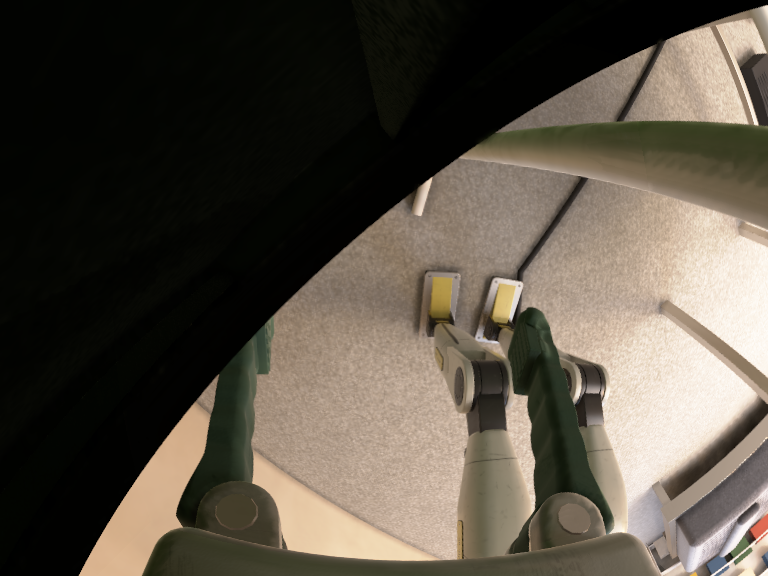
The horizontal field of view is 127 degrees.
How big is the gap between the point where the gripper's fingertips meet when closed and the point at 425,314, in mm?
882

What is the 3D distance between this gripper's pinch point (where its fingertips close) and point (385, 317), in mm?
906

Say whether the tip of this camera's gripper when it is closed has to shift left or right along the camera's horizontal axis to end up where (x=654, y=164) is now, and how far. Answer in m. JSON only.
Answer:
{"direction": "right", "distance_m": 0.107}

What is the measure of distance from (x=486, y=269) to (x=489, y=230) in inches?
4.77

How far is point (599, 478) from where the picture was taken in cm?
41.0

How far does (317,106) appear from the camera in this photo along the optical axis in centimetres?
36.5

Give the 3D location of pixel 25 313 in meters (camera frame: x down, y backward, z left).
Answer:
(0.017, -0.140, 0.239)

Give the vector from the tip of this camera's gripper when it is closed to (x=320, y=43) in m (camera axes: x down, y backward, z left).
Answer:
(-0.195, -0.029, 0.052)

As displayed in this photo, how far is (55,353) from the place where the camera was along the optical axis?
0.790 feet

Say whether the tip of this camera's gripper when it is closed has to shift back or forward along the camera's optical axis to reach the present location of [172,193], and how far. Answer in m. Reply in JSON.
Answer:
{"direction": "forward", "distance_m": 0.069}

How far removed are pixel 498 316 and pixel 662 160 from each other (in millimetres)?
960

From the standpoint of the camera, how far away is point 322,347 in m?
1.124

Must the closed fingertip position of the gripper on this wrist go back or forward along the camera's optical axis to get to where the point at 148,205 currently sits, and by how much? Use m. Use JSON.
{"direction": "forward", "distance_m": 0.044}

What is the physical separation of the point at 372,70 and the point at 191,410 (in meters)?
1.414

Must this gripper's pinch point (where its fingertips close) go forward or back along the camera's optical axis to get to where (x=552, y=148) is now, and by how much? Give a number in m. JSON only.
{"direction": "forward", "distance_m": 0.025}

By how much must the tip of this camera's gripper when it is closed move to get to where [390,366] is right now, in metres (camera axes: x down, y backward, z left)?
(0.249, -0.975, -0.016)

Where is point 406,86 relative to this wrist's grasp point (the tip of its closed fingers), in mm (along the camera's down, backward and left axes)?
(-123, 16, -6)

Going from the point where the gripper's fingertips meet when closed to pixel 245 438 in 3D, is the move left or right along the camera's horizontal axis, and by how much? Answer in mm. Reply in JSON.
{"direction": "left", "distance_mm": 44}

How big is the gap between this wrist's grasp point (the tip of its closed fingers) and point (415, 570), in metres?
0.135

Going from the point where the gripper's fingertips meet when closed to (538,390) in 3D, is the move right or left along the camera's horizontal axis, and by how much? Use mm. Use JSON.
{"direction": "right", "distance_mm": 55}
